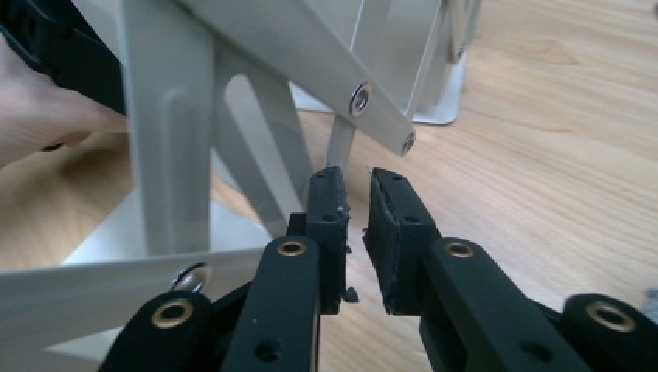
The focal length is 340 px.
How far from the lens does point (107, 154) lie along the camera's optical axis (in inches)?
9.36

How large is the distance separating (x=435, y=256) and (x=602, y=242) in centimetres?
13.8

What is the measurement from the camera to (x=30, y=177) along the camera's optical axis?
237 mm

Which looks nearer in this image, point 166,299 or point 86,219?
point 166,299

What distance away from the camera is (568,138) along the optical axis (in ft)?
0.627

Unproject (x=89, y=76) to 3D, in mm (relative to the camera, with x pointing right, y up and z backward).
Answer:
(-101, 47, -141)

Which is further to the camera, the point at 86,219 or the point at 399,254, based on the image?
the point at 86,219

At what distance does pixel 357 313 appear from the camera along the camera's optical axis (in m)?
0.155

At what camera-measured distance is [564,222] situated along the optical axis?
164mm

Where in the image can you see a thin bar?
(342,143)

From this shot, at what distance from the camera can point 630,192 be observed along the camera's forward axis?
0.168m

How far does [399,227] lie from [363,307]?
9.1 cm

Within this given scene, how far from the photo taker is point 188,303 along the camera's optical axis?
0.062m

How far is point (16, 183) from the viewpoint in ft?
0.770

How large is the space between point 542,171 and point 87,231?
0.266 m

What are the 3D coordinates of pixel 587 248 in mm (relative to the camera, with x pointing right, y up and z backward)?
(121, -29, -156)

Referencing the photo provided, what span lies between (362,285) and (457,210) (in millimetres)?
64

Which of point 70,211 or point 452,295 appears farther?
point 70,211
